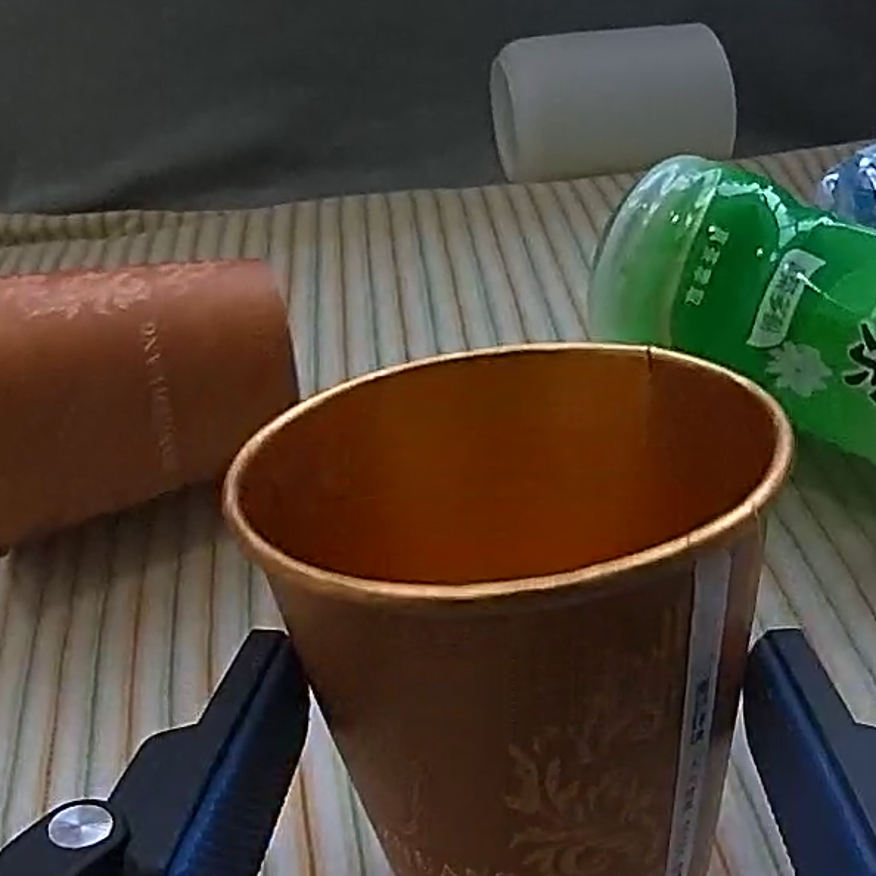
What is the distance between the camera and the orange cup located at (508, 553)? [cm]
14.9 cm
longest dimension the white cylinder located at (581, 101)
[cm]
10.6 cm
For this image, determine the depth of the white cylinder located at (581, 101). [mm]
371 mm
